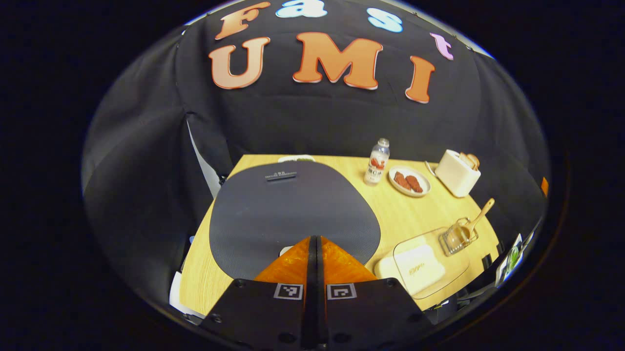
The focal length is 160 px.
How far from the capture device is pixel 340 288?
0.198 ft

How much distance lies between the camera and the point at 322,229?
0.168m

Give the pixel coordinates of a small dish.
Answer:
(296, 158)

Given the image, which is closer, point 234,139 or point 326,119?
point 326,119

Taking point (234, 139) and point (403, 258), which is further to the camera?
point (234, 139)

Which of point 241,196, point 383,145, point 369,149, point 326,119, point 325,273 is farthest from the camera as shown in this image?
point 369,149

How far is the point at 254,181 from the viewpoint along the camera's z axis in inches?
8.99

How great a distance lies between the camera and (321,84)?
54.3 cm

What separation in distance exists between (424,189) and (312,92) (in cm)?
66.2

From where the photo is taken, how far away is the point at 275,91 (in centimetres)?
57.1

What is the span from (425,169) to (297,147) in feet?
2.335

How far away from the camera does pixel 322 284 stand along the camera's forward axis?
71mm

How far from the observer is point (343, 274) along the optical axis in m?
0.081

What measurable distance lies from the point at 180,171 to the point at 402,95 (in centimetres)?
123.2

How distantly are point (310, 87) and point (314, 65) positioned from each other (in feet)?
0.395

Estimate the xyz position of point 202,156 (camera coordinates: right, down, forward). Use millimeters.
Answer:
(-695, -161, 813)

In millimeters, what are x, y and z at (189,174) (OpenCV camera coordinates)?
(-736, -26, 736)

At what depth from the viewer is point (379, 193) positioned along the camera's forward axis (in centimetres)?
52.1
